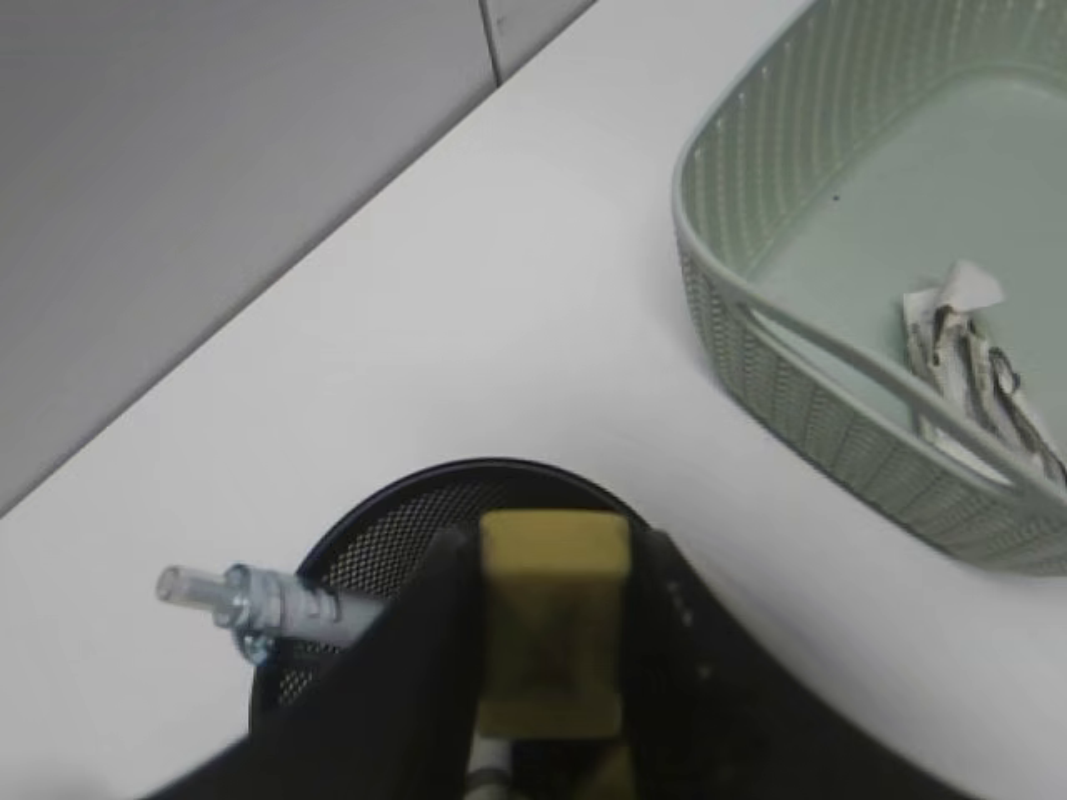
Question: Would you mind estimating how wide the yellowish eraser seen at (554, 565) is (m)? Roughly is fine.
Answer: 0.02

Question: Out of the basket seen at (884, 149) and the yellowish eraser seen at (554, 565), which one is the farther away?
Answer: basket

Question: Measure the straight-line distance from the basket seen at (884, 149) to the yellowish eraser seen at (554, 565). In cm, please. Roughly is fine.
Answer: 25

